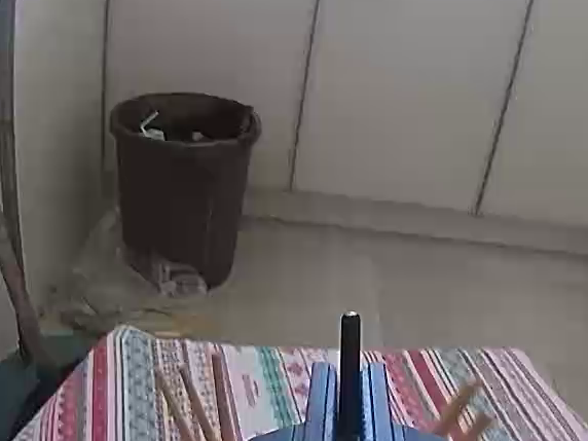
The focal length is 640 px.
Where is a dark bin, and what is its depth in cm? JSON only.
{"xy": [178, 185], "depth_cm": 98.0}
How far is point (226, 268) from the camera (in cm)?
115.1
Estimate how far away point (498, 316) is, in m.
1.21
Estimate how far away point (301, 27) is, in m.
1.15
